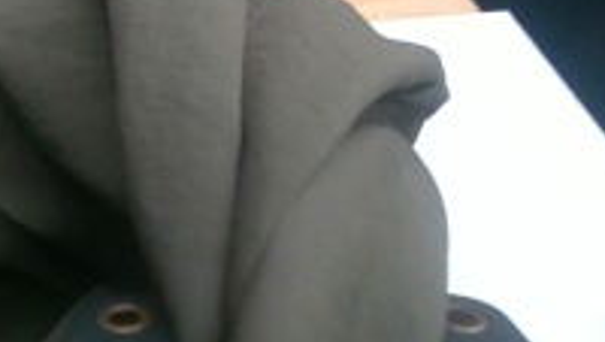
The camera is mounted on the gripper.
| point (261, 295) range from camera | 7 centimetres. |
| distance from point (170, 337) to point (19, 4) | 5 centimetres. |
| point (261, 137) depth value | 8 centimetres. |
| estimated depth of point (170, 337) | 7 centimetres. |
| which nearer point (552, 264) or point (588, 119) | Point (552, 264). |
